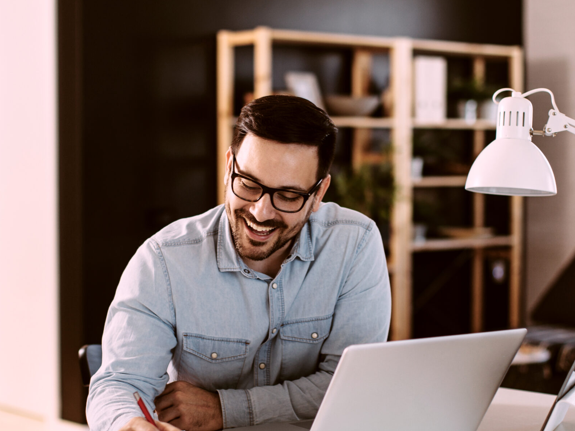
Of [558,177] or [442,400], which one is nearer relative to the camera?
[442,400]

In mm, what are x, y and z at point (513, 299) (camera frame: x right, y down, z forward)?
(1425, 530, 6051)

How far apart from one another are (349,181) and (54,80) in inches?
61.6

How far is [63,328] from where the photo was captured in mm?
4385

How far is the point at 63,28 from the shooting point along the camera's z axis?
170 inches

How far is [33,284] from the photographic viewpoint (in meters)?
4.77

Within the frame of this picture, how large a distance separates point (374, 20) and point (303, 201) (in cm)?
393

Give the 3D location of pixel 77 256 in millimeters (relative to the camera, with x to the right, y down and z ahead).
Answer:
(-938, 184, 4271)

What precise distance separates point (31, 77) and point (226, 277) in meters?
3.20

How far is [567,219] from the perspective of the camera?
6.23 meters

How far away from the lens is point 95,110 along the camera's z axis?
14.1 feet

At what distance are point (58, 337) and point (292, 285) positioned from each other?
2709mm

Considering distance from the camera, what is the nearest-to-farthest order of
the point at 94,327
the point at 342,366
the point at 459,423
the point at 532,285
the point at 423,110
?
the point at 342,366 → the point at 459,423 → the point at 94,327 → the point at 423,110 → the point at 532,285

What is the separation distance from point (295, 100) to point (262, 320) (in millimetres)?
451

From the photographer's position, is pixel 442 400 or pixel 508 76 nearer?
pixel 442 400

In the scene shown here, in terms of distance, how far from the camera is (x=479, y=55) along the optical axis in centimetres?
598

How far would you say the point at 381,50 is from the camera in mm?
5525

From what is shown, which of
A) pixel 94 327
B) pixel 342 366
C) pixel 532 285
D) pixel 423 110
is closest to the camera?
pixel 342 366

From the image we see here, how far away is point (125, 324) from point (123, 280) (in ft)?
0.42

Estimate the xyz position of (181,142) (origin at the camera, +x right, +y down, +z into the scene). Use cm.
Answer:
(-51, -35, 459)

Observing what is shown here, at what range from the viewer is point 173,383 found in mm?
1808

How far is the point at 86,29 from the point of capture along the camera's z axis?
425 centimetres

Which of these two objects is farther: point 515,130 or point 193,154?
point 193,154
